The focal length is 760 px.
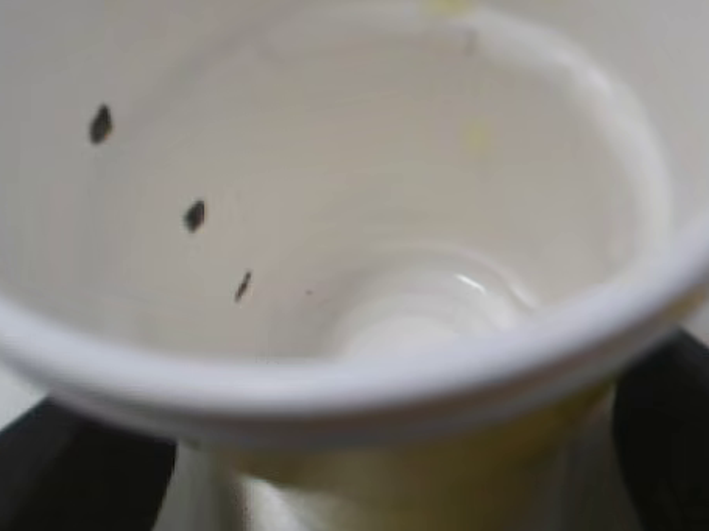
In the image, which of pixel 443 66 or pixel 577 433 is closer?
pixel 443 66

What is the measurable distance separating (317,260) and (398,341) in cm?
1.8

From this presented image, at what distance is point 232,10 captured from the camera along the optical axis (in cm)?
9.1

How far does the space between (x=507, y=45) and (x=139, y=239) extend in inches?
1.94

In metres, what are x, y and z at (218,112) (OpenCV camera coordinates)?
(-0.017, -0.019, 0.097)

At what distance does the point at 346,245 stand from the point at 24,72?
2.34 inches

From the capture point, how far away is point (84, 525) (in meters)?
0.092

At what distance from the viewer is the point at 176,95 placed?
0.303 feet

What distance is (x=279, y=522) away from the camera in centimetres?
11.7

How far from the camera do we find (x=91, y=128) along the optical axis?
0.273ft

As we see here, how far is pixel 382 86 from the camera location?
0.329ft

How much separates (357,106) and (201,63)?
0.070ft

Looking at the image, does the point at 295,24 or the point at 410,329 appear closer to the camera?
the point at 295,24

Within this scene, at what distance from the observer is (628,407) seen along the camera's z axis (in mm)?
116

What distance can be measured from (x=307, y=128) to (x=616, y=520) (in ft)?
0.232

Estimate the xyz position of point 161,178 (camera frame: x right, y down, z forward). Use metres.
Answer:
(-0.023, -0.011, 0.094)

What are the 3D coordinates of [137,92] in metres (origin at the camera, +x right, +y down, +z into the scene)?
(-0.024, -0.020, 0.088)

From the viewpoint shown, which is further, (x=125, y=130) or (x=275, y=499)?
(x=275, y=499)

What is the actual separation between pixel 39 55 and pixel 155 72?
0.016 m

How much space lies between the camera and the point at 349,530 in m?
0.103

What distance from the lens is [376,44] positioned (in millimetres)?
96
